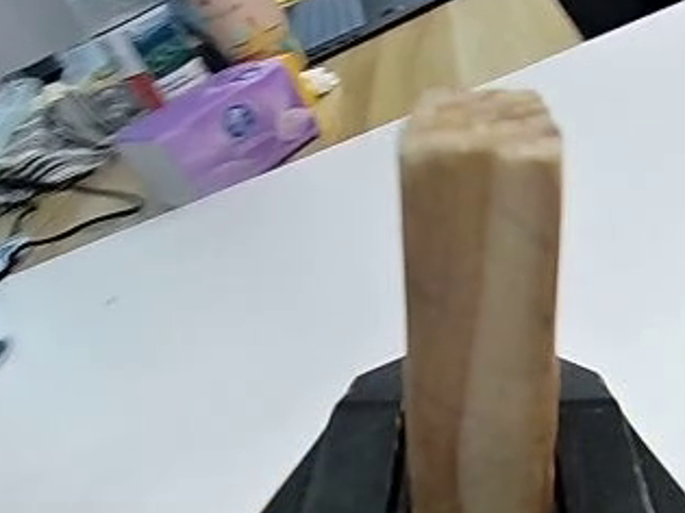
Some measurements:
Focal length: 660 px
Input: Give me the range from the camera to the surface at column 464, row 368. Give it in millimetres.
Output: ~59mm
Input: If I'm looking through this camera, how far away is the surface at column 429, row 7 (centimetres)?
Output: ~65.5cm
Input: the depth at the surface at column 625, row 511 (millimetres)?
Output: ~56mm
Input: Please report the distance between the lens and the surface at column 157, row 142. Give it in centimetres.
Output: ~49.4cm
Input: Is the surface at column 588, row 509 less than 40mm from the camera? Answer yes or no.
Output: No
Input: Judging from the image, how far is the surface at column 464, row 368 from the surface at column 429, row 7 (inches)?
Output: ~25.5in
